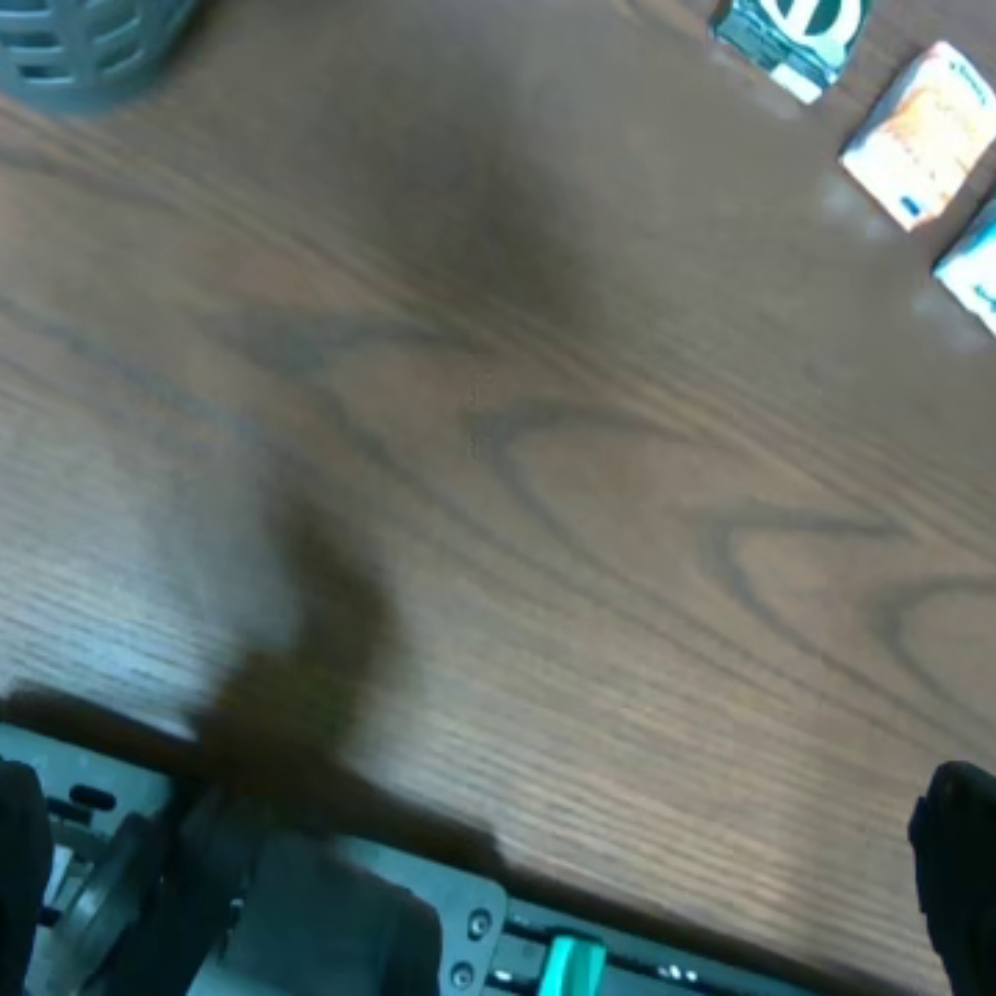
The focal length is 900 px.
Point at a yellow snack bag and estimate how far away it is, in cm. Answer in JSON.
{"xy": [914, 153], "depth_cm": 42.3}
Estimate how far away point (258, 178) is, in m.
0.365
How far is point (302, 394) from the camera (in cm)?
36.1
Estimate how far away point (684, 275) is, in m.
0.412
